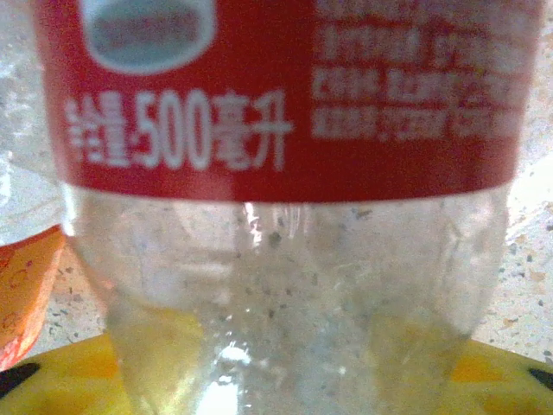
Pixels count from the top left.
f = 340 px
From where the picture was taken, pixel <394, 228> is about 85 mm away.
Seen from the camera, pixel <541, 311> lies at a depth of 82 mm.
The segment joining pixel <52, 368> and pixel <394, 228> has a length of 79 mm.
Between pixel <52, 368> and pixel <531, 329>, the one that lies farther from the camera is pixel <531, 329>.
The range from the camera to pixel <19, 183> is 102 mm.
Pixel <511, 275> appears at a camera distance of 81 mm.
